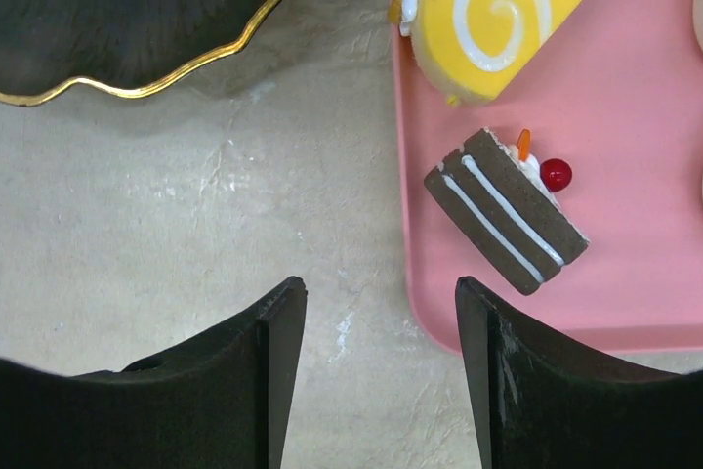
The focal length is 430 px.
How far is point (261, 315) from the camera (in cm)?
10.5
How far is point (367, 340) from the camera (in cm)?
21.3
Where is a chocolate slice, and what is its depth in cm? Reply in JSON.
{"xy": [490, 195], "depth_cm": 16.7}
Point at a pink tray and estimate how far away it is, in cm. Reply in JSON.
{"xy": [622, 100], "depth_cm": 18.3}
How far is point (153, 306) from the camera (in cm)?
21.5
